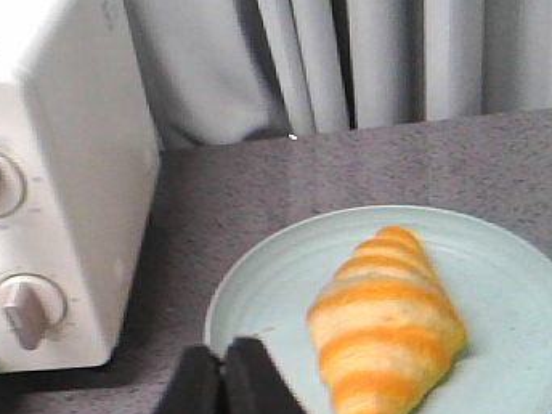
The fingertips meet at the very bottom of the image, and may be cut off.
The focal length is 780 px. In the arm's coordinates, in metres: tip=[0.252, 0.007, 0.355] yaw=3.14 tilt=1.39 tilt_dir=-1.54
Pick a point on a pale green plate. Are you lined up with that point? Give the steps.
Pale green plate: at (509, 300)
Spot straight below the gripper: below the image
Offset right in the image ~ 0.121 m
Offset up in the image ~ 0.266 m
Image right, in the arm's axes = (cos(yaw), sin(yaw)) = (cos(3.14), sin(3.14)) = (-1.000, 0.002)
Image up, in the arm's axes = (-sin(yaw), cos(yaw)) = (-0.002, -1.000)
Move = offset right * image right + offset up * image up = 0.121 * (-1.000, 0.002) + 0.266 * (-0.002, -1.000) = (-0.122, -0.266) m
New position = tip + move = (0.252, 0.007) + (-0.122, -0.266) = (0.130, -0.259) m
Distance to move = sqrt((-0.122)**2 + (-0.266)**2) = 0.293 m
Lined up (within 0.02 m)? 0.293 >= 0.02, so no
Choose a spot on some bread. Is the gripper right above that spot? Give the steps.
Bread: at (384, 329)
Spot straight below the gripper: below the image
Offset right in the image ~ 0.044 m
Offset up in the image ~ 0.220 m
Image right, in the arm's axes = (cos(yaw), sin(yaw)) = (cos(3.14), sin(3.14)) = (-1.000, 0.002)
Image up, in the arm's axes = (-sin(yaw), cos(yaw)) = (-0.002, -1.000)
Move = offset right * image right + offset up * image up = 0.044 * (-1.000, 0.002) + 0.220 * (-0.002, -1.000) = (-0.044, -0.220) m
New position = tip + move = (0.252, 0.007) + (-0.044, -0.220) = (0.208, -0.213) m
Distance to move = sqrt((-0.044)**2 + (-0.220)**2) = 0.224 m
Lined up (within 0.02 m)? 0.224 >= 0.02, so no
